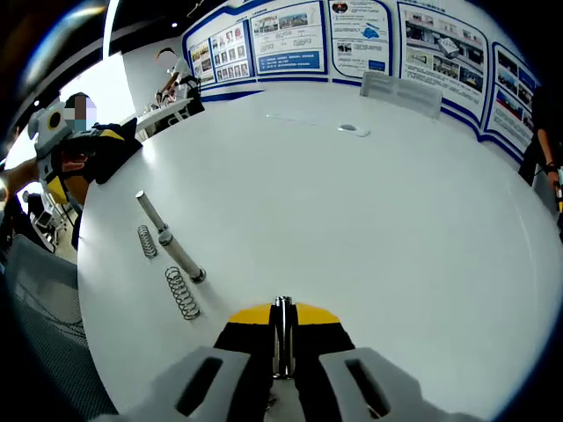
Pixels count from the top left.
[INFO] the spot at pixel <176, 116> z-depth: 162.5 centimeters
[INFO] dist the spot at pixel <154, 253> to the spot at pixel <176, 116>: 217.7 centimeters
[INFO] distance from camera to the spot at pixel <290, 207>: 20.3 centimeters
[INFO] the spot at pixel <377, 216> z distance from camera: 18.4 centimeters
